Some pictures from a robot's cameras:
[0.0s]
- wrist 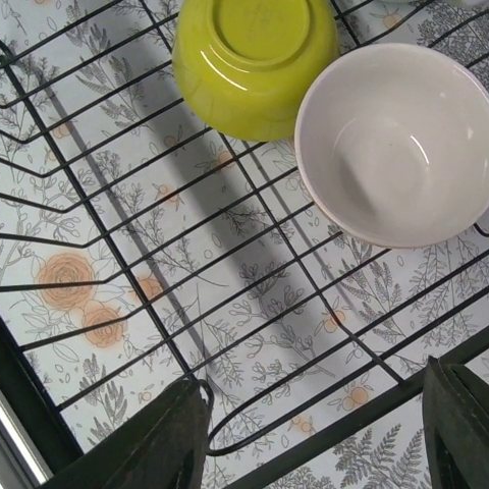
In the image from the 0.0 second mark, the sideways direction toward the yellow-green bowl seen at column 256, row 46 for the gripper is left.
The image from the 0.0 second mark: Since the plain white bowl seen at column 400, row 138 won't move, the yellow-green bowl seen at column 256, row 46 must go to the right in the image to meet it.
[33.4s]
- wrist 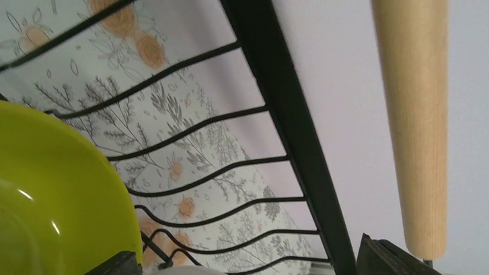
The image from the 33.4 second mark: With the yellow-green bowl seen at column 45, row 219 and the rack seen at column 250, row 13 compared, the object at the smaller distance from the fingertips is the rack.
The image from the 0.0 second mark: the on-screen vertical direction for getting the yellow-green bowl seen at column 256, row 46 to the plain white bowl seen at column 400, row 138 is down
